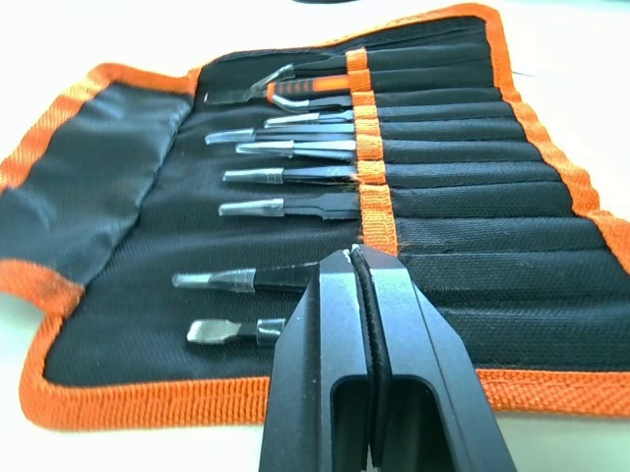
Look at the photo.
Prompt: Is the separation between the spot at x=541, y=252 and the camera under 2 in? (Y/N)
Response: N

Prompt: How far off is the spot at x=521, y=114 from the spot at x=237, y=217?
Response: 5.2 in

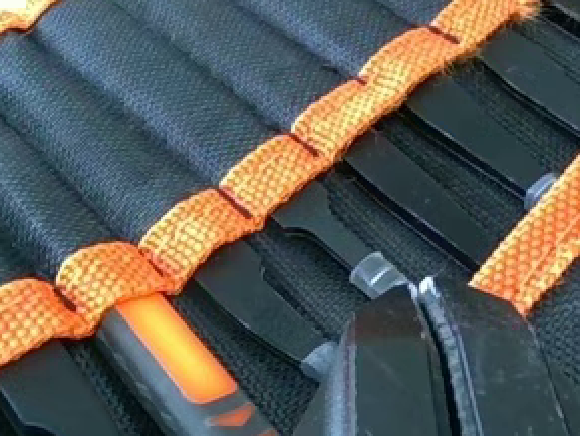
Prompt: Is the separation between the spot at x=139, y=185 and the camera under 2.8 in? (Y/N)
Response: N

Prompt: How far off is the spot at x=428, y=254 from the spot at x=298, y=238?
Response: 0.8 in

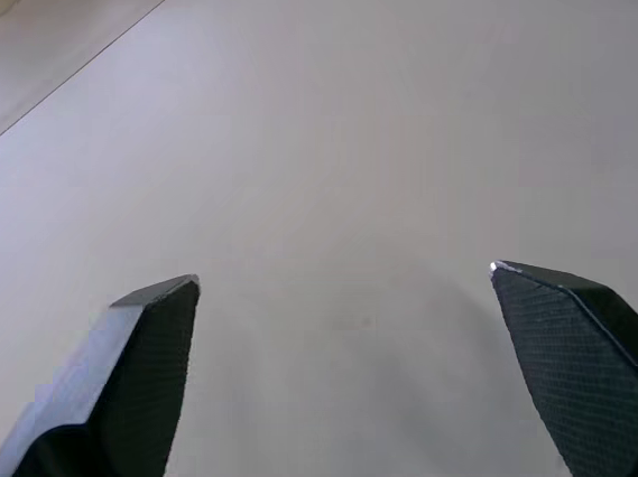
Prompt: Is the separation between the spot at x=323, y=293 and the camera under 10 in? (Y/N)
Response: Y

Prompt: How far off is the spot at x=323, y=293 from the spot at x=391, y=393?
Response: 1.4 in

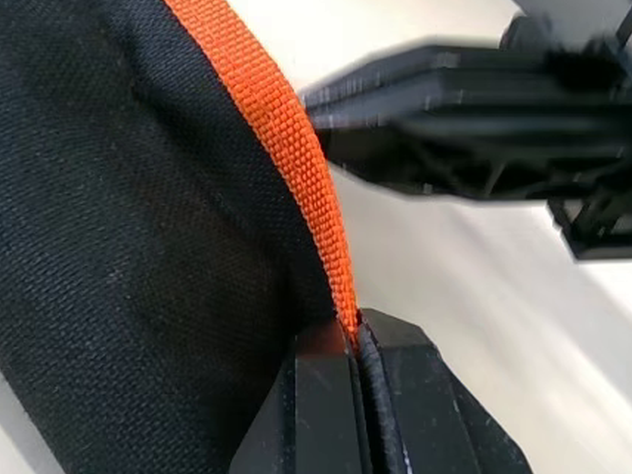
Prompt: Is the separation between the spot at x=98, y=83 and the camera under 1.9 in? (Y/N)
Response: N

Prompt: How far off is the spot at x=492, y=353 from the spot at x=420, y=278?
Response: 1.2 in

